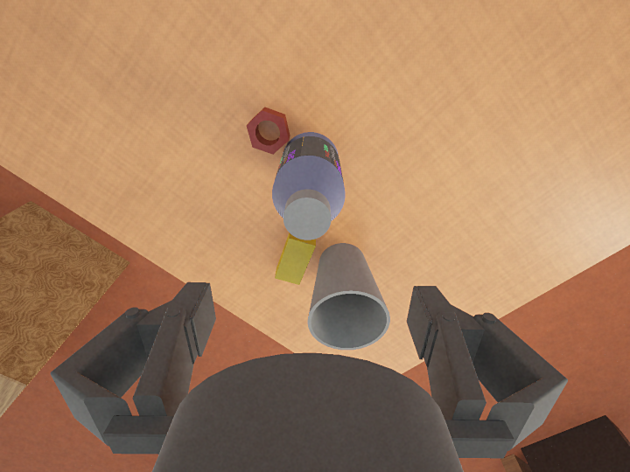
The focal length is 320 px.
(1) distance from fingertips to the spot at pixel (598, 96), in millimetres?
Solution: 308
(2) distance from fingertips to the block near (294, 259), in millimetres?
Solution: 193
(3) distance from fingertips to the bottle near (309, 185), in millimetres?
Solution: 90
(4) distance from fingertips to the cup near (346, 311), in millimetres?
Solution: 198
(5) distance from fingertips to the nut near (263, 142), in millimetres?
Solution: 183
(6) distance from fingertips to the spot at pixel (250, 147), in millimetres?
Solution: 196
